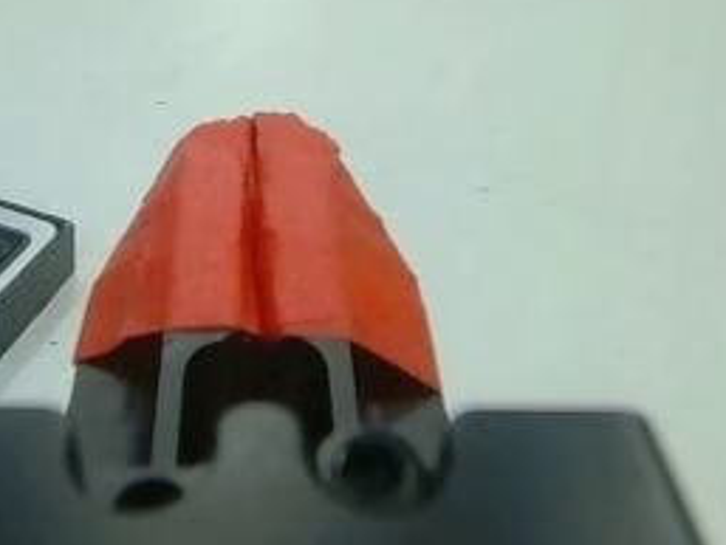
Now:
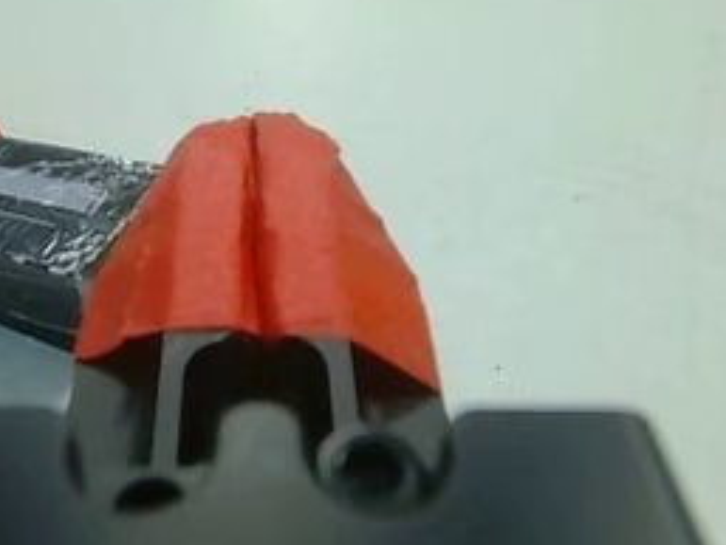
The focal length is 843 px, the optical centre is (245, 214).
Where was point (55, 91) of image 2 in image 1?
[1, 95]
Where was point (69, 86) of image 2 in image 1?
[15, 89]
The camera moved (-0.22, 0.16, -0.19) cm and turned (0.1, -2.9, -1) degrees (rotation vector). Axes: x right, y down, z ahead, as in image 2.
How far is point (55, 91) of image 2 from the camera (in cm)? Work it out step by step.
Match in image 1: (1, 95)
Lens distortion: small
Corrected for the turn = (1, 95) rotated by (-0.1, 2.9, 1) degrees = (49, 94)
Shift in x = 49 - 55 = -6 px, too small to triangulate
Depth by eye ≈ 37.8 cm
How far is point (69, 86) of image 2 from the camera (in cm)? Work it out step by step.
Match in image 1: (15, 89)
Lens distortion: small
Corrected for the turn = (15, 89) rotated by (-0.1, 2.9, 1) degrees = (62, 88)
Shift in x = 62 - 69 = -7 px, too small to triangulate
Depth by eye ≈ 38.4 cm
